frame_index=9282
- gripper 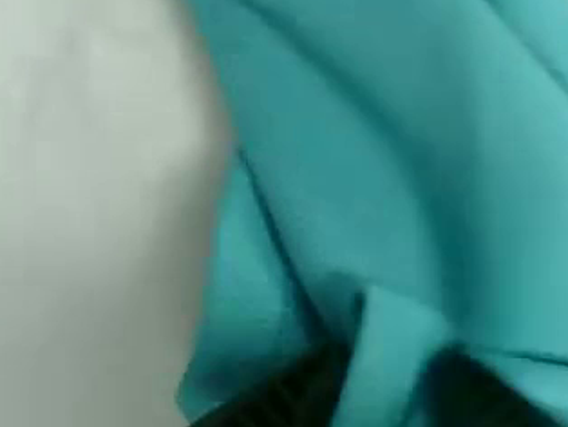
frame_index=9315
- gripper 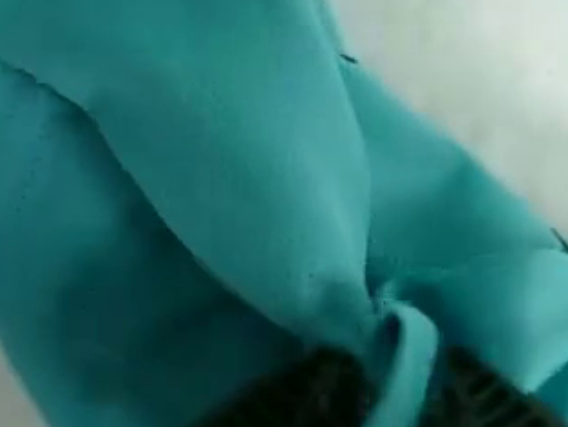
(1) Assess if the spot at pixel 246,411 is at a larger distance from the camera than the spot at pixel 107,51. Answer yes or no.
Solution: No.
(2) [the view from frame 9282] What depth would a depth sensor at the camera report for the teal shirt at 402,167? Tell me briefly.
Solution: Around 12.0 cm.
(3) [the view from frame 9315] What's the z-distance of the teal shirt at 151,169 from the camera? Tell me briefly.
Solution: About 14.1 cm from the camera.
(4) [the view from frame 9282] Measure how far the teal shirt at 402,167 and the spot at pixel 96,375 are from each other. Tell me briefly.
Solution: It's about 6.1 cm.
